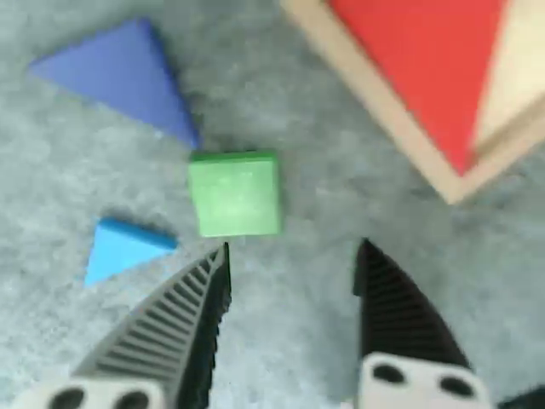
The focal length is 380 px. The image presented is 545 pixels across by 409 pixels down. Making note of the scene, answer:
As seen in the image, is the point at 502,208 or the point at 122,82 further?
the point at 502,208

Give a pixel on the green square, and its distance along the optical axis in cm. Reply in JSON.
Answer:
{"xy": [234, 192], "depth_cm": 15.2}

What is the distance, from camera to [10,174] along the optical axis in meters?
0.16

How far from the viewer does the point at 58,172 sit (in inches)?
6.27

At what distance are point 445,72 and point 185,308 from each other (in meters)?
0.12

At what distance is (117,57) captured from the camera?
0.13 meters

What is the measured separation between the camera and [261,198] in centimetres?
15.3

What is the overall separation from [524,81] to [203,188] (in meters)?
0.13

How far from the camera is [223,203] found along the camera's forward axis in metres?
0.15

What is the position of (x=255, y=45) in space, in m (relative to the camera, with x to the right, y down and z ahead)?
(-0.007, -0.060, 0.144)

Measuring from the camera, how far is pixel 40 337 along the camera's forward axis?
7.60 inches

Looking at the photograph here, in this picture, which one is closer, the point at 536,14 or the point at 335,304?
the point at 536,14

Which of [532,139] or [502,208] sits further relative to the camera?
[502,208]

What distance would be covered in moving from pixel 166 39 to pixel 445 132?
0.365 ft

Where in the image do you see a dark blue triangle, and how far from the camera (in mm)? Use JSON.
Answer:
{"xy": [123, 72], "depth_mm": 136}

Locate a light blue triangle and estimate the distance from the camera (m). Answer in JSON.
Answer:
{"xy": [123, 249], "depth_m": 0.166}

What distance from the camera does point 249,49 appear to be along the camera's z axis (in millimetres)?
144

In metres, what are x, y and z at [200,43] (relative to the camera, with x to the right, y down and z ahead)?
(-0.027, -0.060, 0.142)

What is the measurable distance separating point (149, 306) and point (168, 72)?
0.09 meters

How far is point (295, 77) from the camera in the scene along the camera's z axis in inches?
5.85
